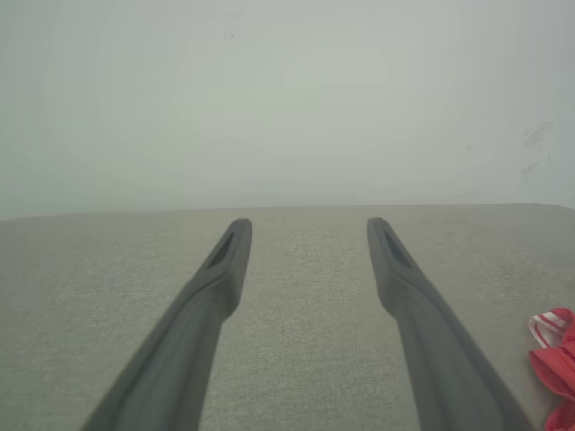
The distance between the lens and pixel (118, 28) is 0.49 m.
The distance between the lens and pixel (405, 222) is 0.44 m.
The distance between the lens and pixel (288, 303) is 0.29 m.
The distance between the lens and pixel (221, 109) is 0.57 m.
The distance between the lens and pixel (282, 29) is 0.51 m.
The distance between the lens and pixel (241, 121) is 0.58 m.
